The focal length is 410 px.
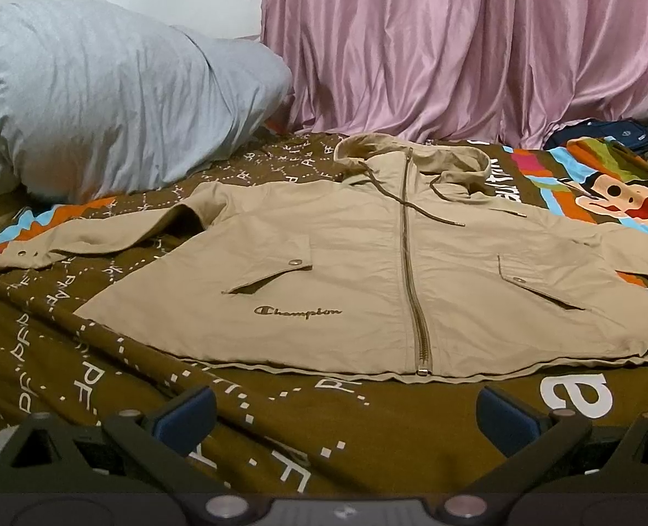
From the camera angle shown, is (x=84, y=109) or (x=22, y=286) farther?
(x=84, y=109)

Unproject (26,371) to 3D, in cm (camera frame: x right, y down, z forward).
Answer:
(-23.0, 7.8, 24.2)

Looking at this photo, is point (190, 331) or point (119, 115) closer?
point (190, 331)

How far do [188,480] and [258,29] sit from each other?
1.644 m

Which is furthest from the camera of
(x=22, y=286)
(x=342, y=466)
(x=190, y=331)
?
(x=22, y=286)

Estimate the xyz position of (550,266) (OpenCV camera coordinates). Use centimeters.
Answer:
(26.9, 0.0, 43.2)

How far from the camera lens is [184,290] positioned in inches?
14.72

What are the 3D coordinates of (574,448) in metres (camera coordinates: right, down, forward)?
(0.055, 0.040, 0.070)

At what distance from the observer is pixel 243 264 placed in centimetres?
42.9

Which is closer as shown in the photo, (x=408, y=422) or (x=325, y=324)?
(x=408, y=422)

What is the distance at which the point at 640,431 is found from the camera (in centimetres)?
6.6

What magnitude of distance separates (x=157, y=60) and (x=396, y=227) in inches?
26.02

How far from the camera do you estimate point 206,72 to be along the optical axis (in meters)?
0.907

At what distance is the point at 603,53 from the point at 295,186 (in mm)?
1353

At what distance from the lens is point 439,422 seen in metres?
0.207

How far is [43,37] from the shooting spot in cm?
55.9

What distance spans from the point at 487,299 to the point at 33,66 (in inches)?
32.00

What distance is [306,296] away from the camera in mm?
364

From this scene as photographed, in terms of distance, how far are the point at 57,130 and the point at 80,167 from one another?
10.0 cm

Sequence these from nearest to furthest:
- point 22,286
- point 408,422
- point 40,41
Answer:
1. point 408,422
2. point 22,286
3. point 40,41

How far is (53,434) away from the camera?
71mm

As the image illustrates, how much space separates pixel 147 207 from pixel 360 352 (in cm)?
54.5

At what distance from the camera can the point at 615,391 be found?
20.5 centimetres
